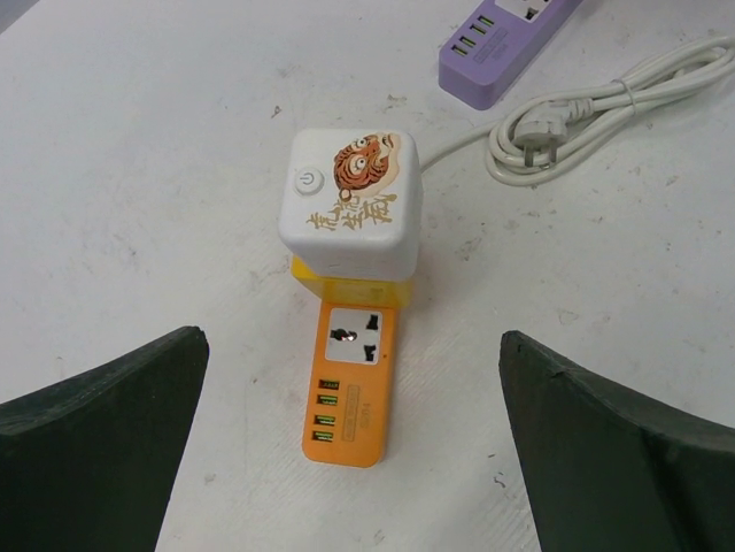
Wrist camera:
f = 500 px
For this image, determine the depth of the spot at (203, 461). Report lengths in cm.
roughly 33.8 cm
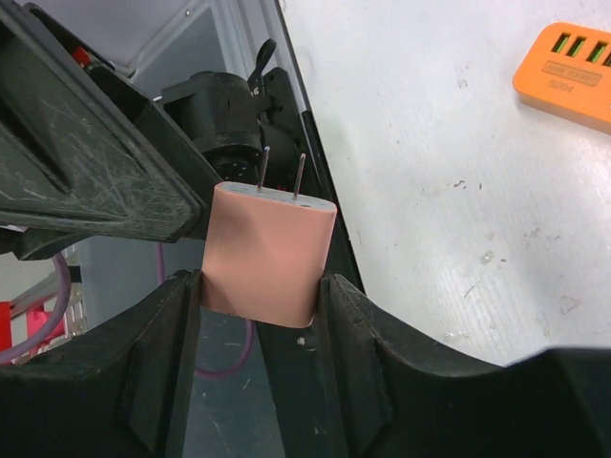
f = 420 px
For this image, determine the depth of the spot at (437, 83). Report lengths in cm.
roughly 36.3 cm
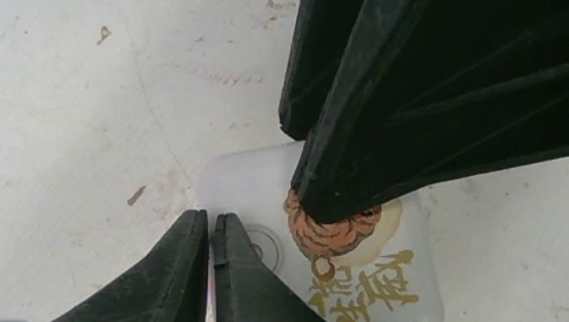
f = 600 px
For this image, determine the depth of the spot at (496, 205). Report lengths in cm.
roughly 29.7 cm
